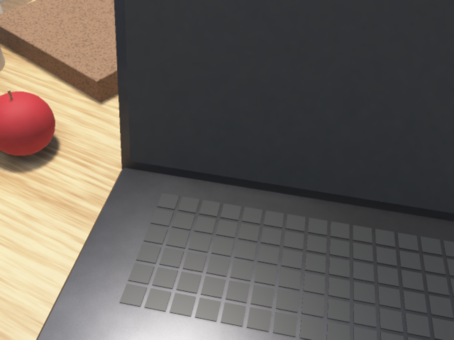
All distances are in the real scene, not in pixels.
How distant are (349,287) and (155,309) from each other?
0.485ft

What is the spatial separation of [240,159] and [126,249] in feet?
0.412

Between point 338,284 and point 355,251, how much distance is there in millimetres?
37

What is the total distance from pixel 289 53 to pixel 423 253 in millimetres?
198

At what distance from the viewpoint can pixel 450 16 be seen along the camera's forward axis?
322 mm

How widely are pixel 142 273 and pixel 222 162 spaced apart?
122mm

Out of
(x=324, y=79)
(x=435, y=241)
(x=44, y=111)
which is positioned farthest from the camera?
(x=44, y=111)

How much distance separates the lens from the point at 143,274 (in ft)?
1.160

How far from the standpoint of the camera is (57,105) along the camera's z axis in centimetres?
51.9

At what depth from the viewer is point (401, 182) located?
39.4 cm

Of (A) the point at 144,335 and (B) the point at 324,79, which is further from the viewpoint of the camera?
(B) the point at 324,79

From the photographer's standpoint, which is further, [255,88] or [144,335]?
[255,88]

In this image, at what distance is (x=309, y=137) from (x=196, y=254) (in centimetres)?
13.6

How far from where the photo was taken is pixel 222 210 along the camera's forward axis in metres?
0.403

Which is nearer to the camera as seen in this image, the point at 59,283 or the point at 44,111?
the point at 59,283

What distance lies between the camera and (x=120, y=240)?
377 millimetres

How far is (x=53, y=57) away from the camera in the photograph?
0.538 m

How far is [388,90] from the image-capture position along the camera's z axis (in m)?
0.355

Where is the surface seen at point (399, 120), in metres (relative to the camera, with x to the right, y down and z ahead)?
(0.138, -0.040, 0.366)

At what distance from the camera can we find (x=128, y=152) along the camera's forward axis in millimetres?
427

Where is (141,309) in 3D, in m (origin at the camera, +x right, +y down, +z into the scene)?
(-0.062, 0.102, 0.334)

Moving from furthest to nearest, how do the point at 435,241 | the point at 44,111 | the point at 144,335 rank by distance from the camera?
the point at 44,111 > the point at 435,241 > the point at 144,335

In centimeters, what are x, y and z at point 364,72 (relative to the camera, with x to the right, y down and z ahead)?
(10.6, -7.5, 35.2)
